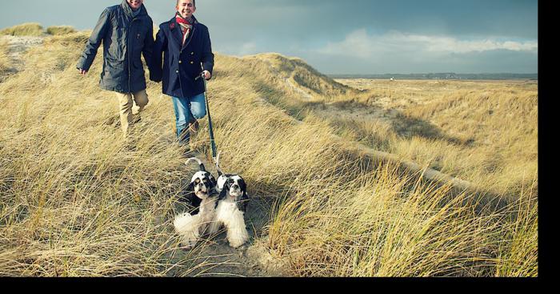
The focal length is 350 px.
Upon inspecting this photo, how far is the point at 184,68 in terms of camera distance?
3639mm

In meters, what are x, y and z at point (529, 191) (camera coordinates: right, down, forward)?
(2.51, 0.44, 3.56)

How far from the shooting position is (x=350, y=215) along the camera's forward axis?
290 cm

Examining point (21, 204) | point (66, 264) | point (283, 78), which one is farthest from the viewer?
point (283, 78)

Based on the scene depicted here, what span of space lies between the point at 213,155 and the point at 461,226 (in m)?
2.33

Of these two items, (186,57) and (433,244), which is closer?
(433,244)

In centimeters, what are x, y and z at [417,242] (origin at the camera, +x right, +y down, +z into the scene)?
(98, 68, 251)

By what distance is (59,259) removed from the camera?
2.27 m

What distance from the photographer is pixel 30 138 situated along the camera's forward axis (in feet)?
11.2

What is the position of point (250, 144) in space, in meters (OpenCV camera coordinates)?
(-0.36, -0.03, 4.32)

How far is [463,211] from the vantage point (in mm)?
3393

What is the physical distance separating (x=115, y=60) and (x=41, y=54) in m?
8.49

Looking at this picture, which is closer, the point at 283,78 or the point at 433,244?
the point at 433,244

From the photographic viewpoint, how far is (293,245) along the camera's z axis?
2.65 metres

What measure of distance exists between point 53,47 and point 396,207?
11760 millimetres

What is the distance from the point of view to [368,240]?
2.71m

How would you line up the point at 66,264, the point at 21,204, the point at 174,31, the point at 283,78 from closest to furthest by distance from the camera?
1. the point at 66,264
2. the point at 21,204
3. the point at 174,31
4. the point at 283,78

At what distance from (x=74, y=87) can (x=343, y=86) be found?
7648 mm

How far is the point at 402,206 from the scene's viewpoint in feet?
9.58

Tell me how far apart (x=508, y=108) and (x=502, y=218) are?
20.2 ft

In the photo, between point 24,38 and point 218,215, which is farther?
point 24,38

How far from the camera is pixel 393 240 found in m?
2.60

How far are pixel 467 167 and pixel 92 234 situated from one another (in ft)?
17.2
